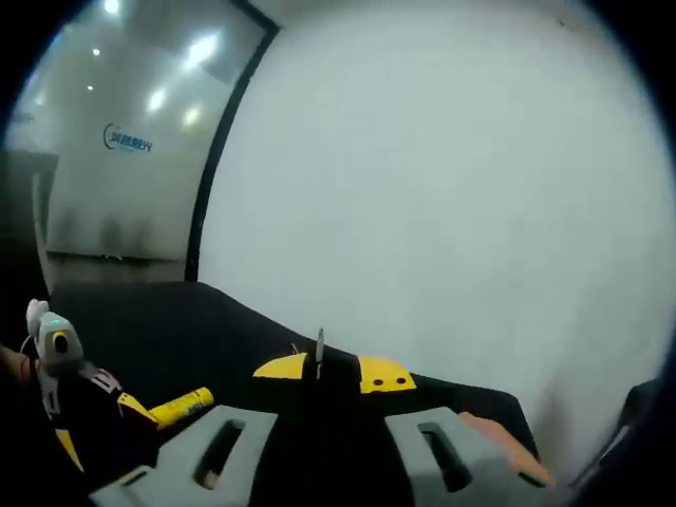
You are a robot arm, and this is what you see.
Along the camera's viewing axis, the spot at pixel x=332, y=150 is 599 mm out.
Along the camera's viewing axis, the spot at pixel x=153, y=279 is 720 mm out.
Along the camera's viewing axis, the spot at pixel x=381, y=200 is 530 mm out.
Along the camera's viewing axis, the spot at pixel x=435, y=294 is 463 mm out.
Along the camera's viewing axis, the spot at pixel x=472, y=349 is 412 mm out.
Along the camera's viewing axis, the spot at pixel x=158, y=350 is 312 mm out.
